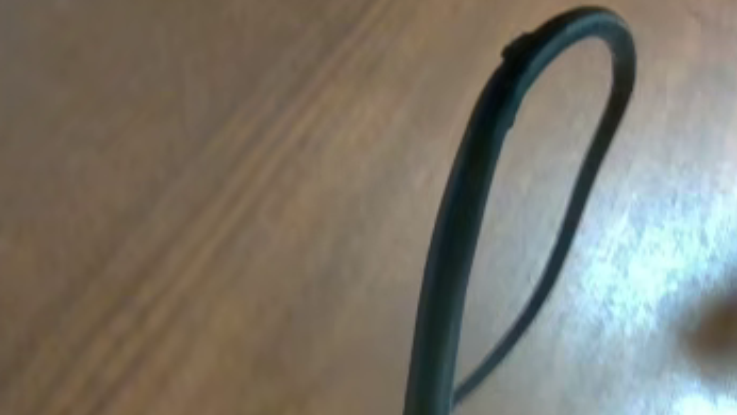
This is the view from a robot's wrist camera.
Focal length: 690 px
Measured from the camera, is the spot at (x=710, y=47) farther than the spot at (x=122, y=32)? Yes
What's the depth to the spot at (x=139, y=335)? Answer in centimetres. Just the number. 30.6
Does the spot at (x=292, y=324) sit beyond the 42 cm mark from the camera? No
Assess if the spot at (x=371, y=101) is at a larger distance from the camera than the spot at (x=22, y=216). Yes
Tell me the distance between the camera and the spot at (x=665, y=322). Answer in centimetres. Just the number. 35.7
